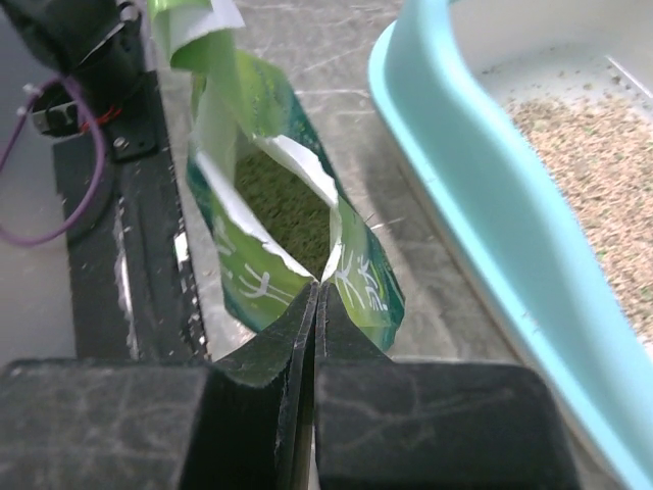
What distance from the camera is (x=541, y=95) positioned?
1.424 feet

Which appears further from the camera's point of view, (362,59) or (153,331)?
(362,59)

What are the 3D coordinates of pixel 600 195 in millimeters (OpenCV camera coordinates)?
(259, -46, 387)

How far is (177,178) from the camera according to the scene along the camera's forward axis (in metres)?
0.43

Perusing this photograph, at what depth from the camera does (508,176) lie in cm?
24.2

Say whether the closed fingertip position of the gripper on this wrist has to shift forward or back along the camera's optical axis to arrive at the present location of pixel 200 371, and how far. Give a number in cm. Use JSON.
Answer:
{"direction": "back", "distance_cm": 11.5}

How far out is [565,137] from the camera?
41.0cm

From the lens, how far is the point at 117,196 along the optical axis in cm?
42.0

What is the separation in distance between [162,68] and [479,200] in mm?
411

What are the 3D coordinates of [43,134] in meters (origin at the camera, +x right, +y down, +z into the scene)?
(-0.330, -0.123, 0.450)

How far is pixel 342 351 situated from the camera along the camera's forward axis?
0.278 ft

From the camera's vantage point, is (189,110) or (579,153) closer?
(579,153)

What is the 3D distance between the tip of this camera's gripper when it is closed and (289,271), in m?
0.02

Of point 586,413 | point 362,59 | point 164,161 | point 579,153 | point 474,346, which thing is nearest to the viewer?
point 586,413

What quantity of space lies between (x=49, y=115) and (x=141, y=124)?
11.3 cm

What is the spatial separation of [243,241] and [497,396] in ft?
0.47

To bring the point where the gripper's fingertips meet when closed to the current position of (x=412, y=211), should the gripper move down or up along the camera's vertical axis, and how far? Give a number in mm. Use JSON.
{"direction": "up", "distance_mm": 49}

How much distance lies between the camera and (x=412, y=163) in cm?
31.2

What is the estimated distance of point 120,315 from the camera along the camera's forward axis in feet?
1.23

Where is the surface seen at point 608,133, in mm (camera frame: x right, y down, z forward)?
(285, -114, 413)

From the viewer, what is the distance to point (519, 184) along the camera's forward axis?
0.775 ft

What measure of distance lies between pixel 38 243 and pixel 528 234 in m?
0.44

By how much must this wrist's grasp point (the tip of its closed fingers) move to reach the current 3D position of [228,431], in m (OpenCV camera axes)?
(-0.005, 0.000, -0.110)

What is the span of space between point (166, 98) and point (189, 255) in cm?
20.1

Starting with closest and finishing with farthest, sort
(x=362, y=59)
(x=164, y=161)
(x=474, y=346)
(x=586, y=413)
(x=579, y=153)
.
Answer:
1. (x=586, y=413)
2. (x=474, y=346)
3. (x=579, y=153)
4. (x=164, y=161)
5. (x=362, y=59)

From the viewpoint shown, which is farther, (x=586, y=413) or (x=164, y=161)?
(x=164, y=161)

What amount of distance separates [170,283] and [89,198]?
0.11 m
